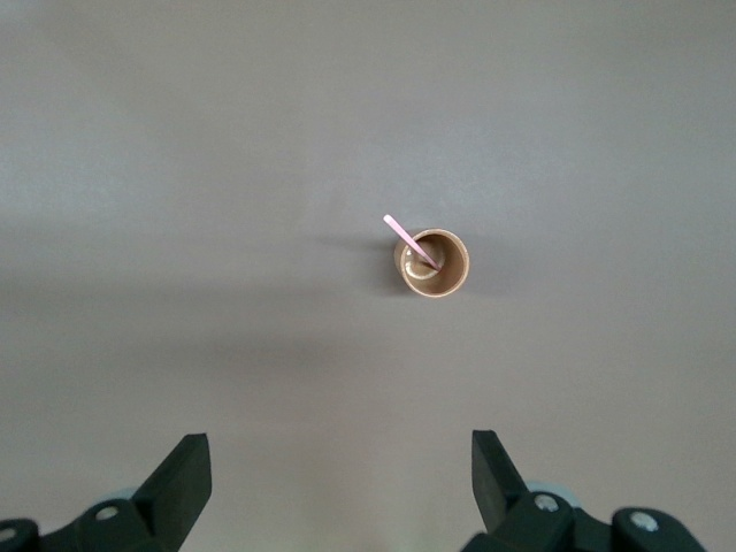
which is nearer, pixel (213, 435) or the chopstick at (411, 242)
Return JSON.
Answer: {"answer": "chopstick at (411, 242)"}
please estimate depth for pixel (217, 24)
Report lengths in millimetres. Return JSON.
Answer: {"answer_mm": 611}
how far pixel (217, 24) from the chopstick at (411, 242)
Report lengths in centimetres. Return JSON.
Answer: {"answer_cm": 41.1}
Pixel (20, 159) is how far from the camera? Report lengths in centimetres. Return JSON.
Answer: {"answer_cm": 63.6}
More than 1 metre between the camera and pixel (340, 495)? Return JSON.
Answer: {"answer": false}
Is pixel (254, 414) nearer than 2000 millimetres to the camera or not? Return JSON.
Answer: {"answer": true}
